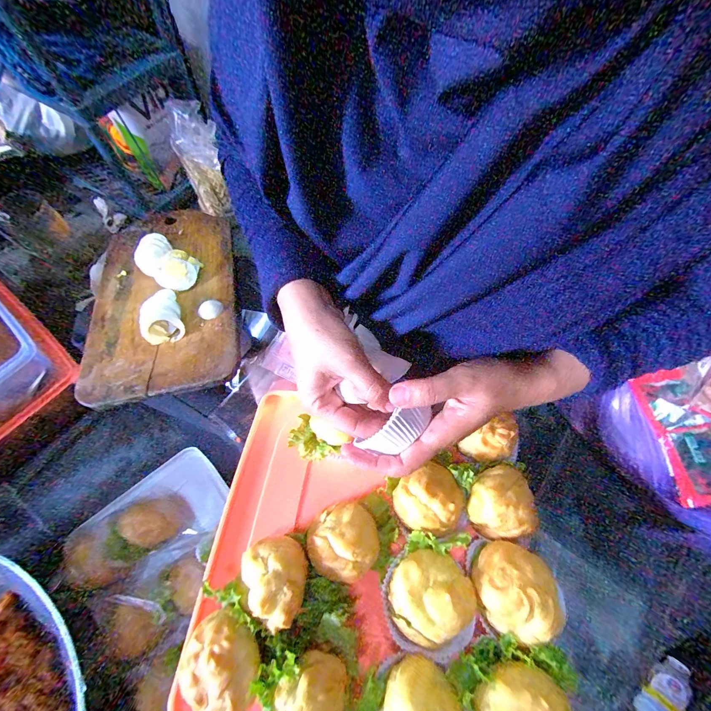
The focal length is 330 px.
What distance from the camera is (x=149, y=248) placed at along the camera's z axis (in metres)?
0.434

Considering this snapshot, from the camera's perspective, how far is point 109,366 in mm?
360

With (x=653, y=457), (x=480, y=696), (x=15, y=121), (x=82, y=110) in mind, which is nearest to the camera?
(x=480, y=696)

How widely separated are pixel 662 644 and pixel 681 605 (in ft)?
0.187

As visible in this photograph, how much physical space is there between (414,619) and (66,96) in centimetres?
74.4

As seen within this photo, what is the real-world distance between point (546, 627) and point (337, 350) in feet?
0.850

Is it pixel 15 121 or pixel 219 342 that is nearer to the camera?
pixel 219 342

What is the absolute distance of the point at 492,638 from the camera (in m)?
0.251

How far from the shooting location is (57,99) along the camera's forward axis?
17.44 inches

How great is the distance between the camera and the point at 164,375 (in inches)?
14.06

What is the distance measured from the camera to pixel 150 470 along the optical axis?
1.530 ft

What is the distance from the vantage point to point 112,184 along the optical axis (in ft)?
2.100

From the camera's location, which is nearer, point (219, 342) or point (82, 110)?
point (219, 342)

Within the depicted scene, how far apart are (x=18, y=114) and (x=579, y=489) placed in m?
1.117

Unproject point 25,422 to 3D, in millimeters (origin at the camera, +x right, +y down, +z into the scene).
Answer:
(-428, 87, 415)

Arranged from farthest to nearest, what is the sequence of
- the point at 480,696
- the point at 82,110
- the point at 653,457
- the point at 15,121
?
the point at 15,121 > the point at 82,110 > the point at 653,457 > the point at 480,696

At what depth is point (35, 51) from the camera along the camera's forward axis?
414mm

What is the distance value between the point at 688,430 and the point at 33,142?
3.548 ft

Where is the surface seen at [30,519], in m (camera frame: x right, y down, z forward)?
(-0.420, 0.213, 0.411)

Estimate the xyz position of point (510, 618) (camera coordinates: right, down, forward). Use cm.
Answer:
(11.7, 20.2, 24.6)

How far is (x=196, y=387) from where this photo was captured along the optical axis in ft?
1.163

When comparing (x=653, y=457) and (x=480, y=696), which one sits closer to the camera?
(x=480, y=696)

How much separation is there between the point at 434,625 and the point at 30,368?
1.679ft
